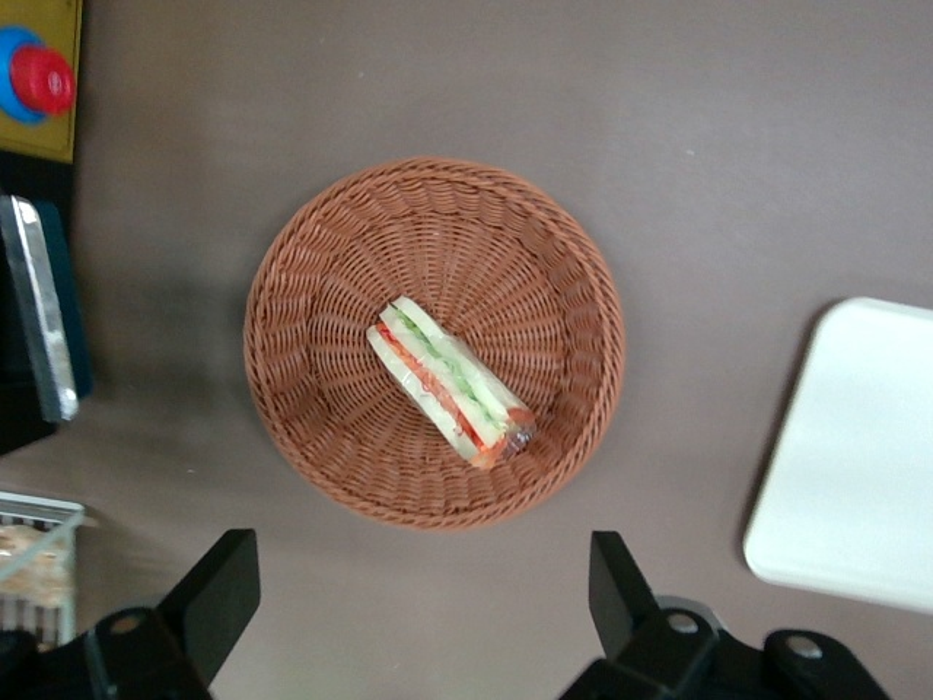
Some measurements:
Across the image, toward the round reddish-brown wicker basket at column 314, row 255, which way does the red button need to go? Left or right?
Right

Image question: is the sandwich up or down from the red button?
Down

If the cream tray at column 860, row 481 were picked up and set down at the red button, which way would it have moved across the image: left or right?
Left

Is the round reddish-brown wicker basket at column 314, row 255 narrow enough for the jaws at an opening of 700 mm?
Yes

